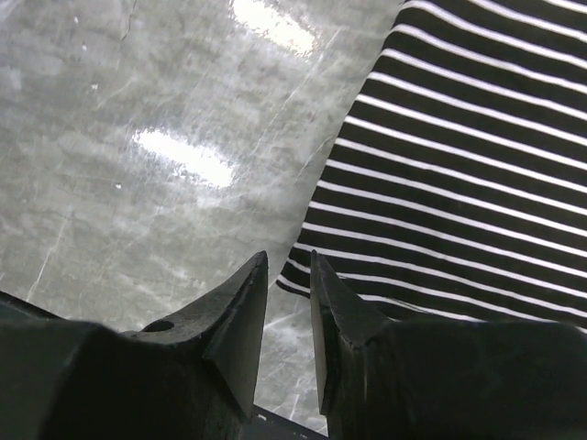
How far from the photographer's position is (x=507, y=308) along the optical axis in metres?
0.18

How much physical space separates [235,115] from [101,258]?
0.323ft

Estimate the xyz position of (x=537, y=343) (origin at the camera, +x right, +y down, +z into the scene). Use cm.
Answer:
(2.2, 1.1, 3.3)

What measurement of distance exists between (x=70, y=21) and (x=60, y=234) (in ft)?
0.32

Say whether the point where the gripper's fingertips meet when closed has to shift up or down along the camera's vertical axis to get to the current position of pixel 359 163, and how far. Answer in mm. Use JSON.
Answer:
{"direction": "up", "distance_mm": 43}

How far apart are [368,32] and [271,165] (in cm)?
7.0

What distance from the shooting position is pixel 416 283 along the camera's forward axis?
17.6 cm

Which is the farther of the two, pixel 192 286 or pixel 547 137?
pixel 192 286

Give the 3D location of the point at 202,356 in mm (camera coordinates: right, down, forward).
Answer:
(-17, 23, 60)

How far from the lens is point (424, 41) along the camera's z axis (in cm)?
14.5

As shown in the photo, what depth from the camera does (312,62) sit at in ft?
0.50

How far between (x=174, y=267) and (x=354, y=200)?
0.310 ft

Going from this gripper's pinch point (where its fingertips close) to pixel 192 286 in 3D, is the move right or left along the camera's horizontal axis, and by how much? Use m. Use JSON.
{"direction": "left", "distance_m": 0.050}

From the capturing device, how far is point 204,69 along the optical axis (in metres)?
0.15

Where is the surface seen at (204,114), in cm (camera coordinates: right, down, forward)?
(-4.2, -4.6, 16.0)

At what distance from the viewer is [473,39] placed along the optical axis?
146 mm

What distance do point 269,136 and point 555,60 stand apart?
12.4 cm

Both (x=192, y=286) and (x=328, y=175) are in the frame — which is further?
(x=192, y=286)

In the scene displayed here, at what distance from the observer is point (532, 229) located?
0.549ft

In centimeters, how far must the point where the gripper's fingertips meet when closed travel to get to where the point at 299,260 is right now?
2.5

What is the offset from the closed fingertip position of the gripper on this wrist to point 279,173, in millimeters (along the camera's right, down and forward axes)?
(-5, -39, 17)

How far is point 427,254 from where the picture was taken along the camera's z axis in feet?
0.57

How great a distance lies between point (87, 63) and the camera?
154 mm

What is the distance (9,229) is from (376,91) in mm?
186

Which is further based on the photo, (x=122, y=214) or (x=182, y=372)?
(x=122, y=214)
